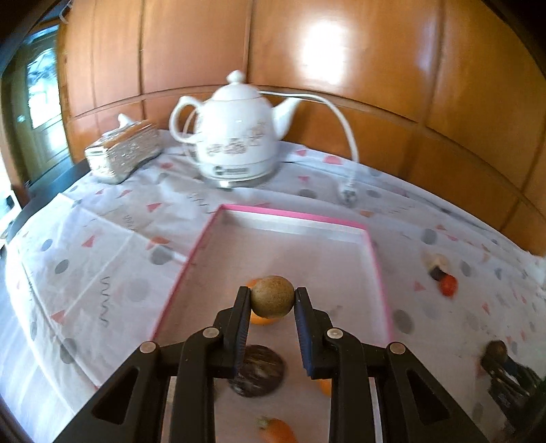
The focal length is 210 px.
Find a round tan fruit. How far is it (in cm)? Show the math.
Location: (272, 296)
Endpoints: (250, 299), (294, 295)
Apparent size = √((294 − 250)² + (299 − 295)²) = 44 px
Real size ≈ 2.4 cm
Distance = focal length × real size ÷ apparent size = 210 × 2.4 ÷ 44 = 11.5 cm
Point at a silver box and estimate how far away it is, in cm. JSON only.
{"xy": [124, 152], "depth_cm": 34.4}
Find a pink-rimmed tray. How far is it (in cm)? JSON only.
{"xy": [293, 214], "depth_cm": 25.5}
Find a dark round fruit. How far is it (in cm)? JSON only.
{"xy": [257, 370], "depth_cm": 12.5}
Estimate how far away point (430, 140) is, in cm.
31.5
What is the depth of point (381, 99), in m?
0.31
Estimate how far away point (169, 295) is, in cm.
15.6
